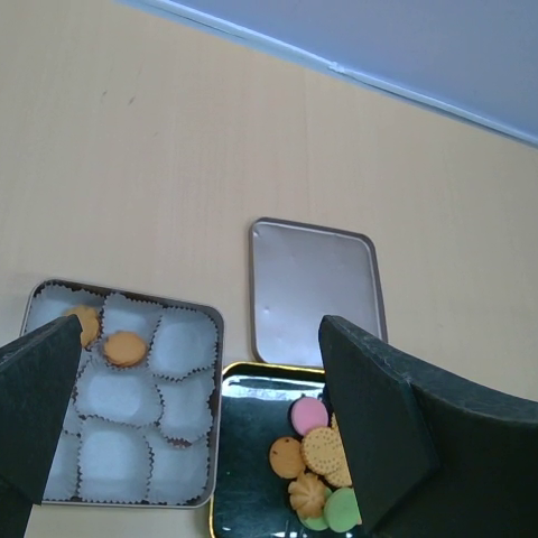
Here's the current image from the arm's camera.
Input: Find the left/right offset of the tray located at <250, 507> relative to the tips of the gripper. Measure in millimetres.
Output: Right 39 millimetres.
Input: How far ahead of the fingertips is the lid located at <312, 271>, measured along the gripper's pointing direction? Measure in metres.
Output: 0.268 metres.
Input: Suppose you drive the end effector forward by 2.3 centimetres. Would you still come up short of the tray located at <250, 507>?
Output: No.
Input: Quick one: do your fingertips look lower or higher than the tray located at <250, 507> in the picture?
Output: Higher.
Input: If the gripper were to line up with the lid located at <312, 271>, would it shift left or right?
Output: Right.
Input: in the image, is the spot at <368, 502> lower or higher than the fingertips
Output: Lower.
